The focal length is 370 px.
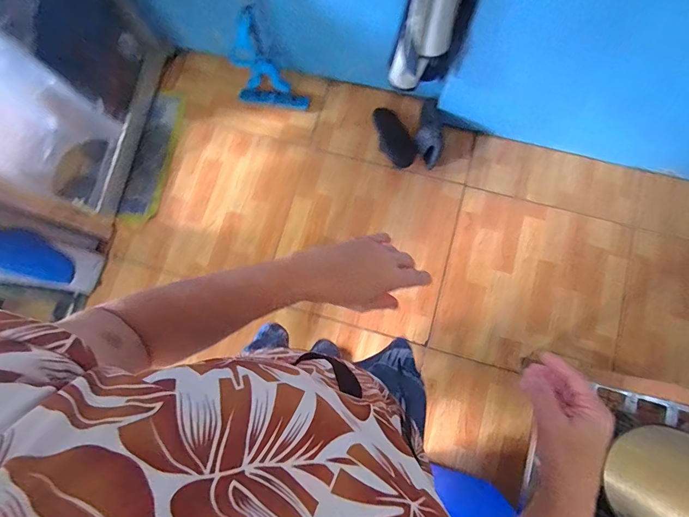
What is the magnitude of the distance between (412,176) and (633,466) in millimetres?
1071

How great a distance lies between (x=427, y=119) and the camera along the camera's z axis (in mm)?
1496

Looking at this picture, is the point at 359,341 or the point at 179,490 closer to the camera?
the point at 179,490

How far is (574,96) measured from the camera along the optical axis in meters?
1.359

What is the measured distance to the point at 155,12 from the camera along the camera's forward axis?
58.56 inches

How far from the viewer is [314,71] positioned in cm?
149.1

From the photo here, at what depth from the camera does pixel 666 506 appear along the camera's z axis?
73.4cm

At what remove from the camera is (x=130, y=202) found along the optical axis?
1.496 metres

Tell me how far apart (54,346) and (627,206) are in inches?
70.43

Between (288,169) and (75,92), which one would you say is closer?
(75,92)

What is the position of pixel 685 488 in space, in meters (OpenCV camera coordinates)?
(0.657, 0.444, 0.721)

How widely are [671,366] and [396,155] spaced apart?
1223mm

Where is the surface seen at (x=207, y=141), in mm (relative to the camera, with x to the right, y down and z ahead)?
(-567, -485, 1553)

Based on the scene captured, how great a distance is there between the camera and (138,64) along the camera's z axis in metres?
1.499

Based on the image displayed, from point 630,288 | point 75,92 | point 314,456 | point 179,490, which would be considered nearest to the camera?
point 179,490

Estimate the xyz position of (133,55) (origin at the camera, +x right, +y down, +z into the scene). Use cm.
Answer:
(-83.5, -80.1, 148.0)

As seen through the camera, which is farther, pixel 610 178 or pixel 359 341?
pixel 610 178

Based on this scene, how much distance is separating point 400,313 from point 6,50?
1.322 m

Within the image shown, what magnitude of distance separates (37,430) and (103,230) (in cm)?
144.1

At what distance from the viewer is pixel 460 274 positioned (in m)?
1.380

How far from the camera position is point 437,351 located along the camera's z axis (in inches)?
52.55

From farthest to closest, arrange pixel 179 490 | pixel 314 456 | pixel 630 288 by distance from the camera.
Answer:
pixel 630 288 → pixel 314 456 → pixel 179 490

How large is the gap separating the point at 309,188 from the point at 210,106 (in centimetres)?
58.5
